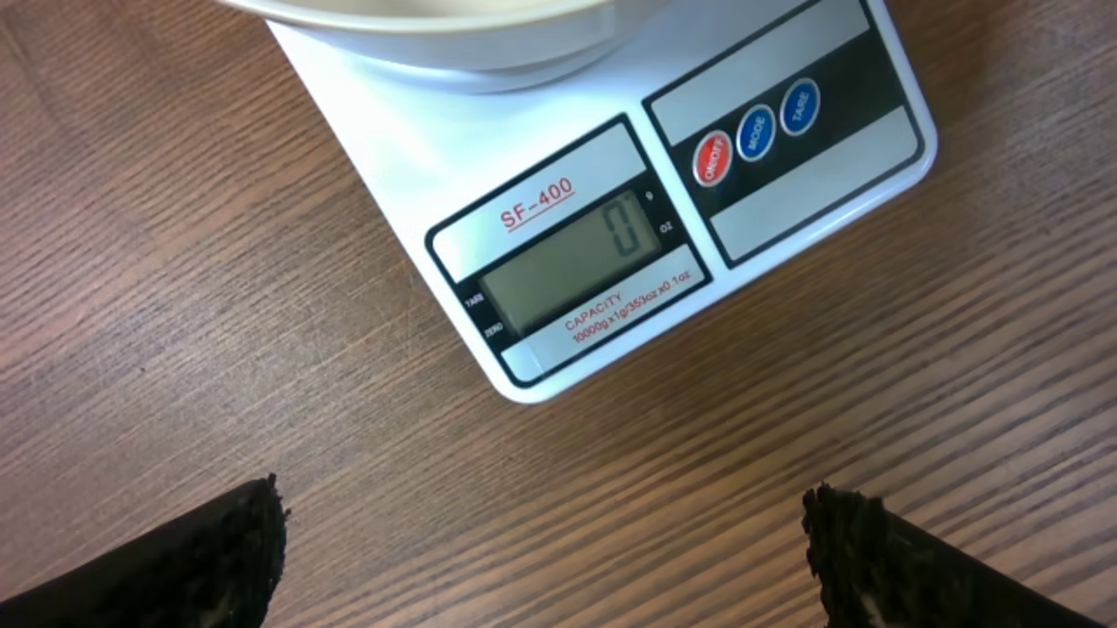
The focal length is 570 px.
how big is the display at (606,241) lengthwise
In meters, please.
About 0.050 m

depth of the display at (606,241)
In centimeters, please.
About 16.5 cm

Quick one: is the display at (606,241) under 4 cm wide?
Yes

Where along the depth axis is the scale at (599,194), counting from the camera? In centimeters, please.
About 16.2 cm

